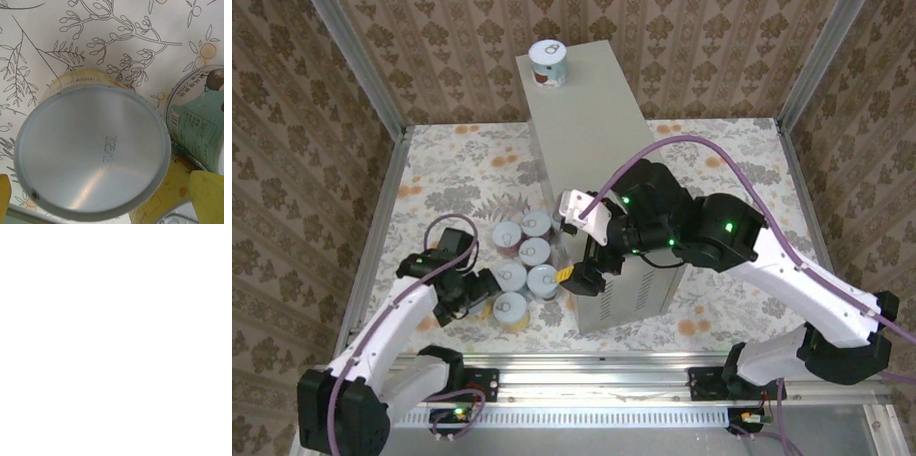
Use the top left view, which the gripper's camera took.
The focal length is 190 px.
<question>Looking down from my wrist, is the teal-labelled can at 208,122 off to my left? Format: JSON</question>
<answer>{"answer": false}</answer>
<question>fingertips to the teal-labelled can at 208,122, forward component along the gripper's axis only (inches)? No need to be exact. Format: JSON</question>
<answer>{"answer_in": 1}</answer>
